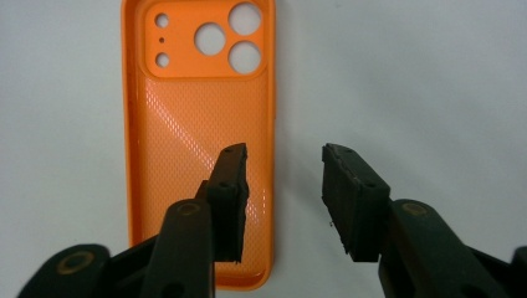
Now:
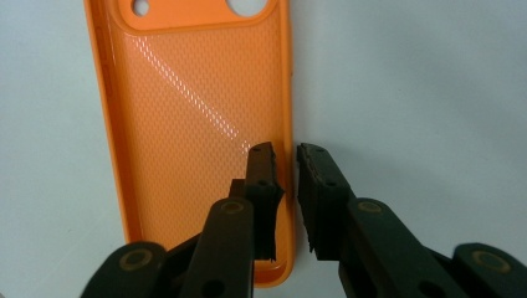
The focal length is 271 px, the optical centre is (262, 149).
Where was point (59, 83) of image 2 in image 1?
[86, 114]
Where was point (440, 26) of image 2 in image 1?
[382, 89]
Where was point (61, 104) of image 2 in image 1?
[85, 131]
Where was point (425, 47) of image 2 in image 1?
[372, 103]
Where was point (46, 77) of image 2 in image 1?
[76, 109]
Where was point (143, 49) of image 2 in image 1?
[161, 91]
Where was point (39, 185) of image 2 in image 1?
[51, 200]
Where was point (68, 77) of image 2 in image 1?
[95, 110]
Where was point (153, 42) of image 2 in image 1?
[170, 87]
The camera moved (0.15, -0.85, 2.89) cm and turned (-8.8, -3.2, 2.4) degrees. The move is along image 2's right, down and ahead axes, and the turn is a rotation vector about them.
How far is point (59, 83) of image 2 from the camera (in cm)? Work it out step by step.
In image 1: (86, 114)
Lens distortion: small
With the camera's turn undone = (86, 114) rotated by (8.8, 3.2, -2.4) degrees = (100, 80)
Shift in x = 100 - 59 = 41 px
Pixels from centre = 100 - 262 = -162 px
Depth = (focal length * move right - pixels from centre * move ahead) / shift = (271 * 0.15 - (-162) * 2.89) / 41 = (40.65 - (-468.18)) / 41 = 508.83 / 41 = 12.4 cm
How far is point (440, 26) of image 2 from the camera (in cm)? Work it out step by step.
In image 1: (382, 89)
Lens distortion: small
With the camera's turn undone = (382, 89) rotated by (8.8, 3.2, -2.4) degrees = (403, 35)
Shift in x = 403 - 440 = -37 px
Pixels from centre = 403 - 262 = 141 px
Depth = (focal length * move right - pixels from centre * move ahead) / shift = (271 * 0.15 - 141 * 2.89) / (-37) = (40.65 - 407.49) / (-37) = -366.84 / (-37) = 9.9 cm
